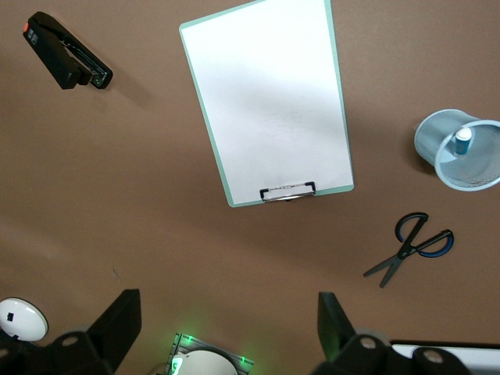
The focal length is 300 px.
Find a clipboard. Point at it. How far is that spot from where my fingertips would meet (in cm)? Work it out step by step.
Where the fingertips would meet: pixel (231, 299), depth ≈ 16.4 cm
Clipboard: pixel (262, 58), depth ≈ 45.5 cm
Forward = object depth − fingertip depth = 45.5 − 16.4 = 29.1 cm
Right of the fingertips ≈ 2.7 cm
Down from the fingertips ≈ -25.6 cm
Distance = √(forward² + right² + down²) = √(29.1² + 2.7² + (-25.6)²) = 38.9 cm
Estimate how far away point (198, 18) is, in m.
0.45
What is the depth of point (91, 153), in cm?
57.4
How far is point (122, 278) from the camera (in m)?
0.68
